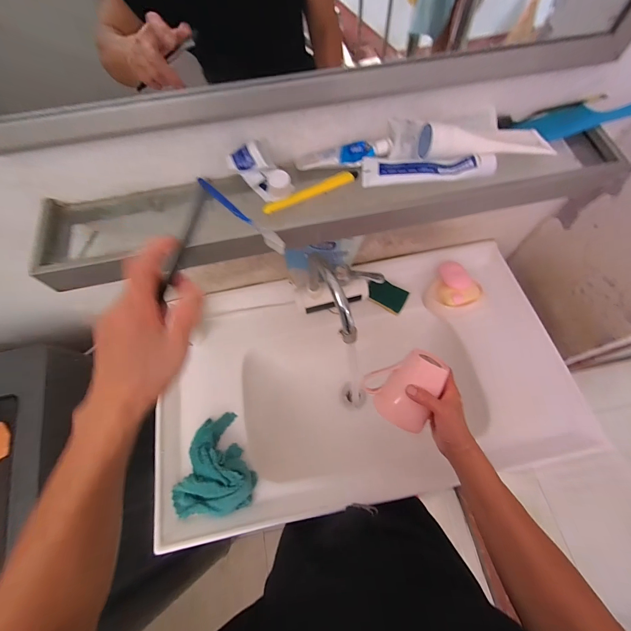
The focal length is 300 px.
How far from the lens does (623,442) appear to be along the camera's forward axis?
1.392m

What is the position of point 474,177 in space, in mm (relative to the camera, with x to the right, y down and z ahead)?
(203, -177, 382)

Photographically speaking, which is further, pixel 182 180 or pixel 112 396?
pixel 182 180

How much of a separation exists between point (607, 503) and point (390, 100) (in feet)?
6.383

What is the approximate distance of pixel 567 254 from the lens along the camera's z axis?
2.071 feet

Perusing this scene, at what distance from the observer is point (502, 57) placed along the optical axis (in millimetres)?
367

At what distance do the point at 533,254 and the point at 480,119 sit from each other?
0.434 metres

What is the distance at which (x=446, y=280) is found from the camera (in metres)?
0.659

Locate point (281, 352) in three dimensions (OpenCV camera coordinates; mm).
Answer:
(-84, 89, 725)

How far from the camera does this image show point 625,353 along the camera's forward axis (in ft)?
4.555

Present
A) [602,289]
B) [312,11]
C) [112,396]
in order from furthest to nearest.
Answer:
[312,11]
[602,289]
[112,396]

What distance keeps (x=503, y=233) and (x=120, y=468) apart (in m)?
0.815

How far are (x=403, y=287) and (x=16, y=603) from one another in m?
0.698

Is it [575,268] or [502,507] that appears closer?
[502,507]

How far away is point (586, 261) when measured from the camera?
59.3cm

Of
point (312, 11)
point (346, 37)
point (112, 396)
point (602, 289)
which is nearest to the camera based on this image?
point (112, 396)

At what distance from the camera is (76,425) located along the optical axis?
249 millimetres

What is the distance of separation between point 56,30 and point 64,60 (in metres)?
0.091

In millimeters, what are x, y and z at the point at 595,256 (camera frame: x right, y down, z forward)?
(539, -113, 573)

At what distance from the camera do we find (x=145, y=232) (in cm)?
40.9

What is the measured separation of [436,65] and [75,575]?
62.7 centimetres

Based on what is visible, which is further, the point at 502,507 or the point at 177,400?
the point at 177,400

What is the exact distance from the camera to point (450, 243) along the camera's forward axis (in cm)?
73.5
